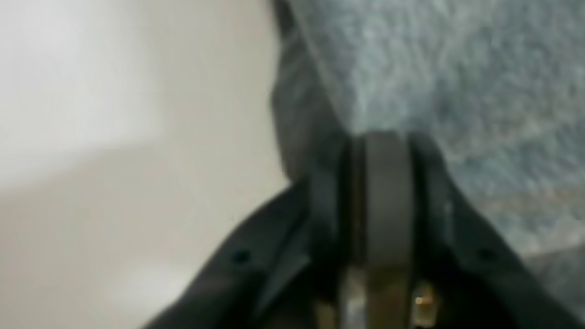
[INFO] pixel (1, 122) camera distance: 23.1 centimeters.
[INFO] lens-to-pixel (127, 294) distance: 23.7 centimeters.
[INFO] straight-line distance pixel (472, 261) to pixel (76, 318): 21.1 centimeters.
